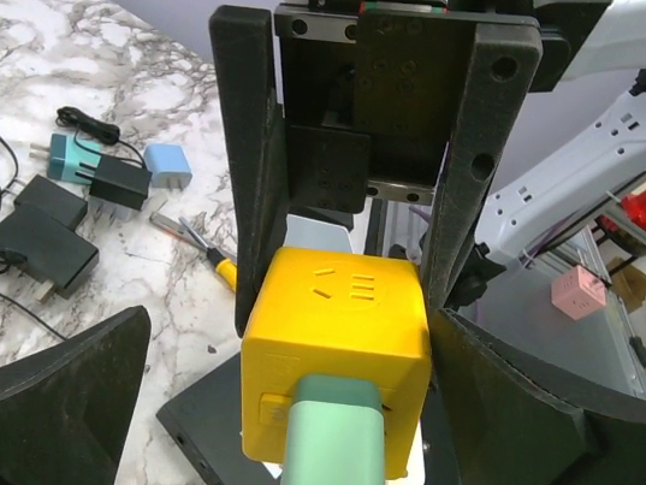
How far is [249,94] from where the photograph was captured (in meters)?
0.173

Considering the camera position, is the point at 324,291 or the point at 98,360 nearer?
the point at 98,360

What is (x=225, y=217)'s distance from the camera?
54.6cm

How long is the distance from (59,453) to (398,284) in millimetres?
116

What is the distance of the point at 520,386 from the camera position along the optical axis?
3.40 inches

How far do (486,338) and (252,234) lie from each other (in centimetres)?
9.9

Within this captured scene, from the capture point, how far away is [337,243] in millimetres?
588

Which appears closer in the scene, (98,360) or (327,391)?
(98,360)

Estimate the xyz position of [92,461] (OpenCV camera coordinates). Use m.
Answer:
(-0.054, 0.051, 0.106)

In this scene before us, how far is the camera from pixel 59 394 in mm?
93

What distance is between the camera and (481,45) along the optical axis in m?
0.148

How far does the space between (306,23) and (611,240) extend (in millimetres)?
1931

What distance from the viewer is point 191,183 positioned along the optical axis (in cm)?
55.1

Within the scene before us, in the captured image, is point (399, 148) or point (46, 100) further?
point (46, 100)

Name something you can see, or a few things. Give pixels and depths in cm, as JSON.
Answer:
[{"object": "green plug", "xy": [331, 471], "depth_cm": 11.3}]

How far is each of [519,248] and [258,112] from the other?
1.282 ft

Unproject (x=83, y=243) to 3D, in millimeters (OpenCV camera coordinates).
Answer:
(-198, 1, 383)

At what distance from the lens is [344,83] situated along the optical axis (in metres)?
0.198
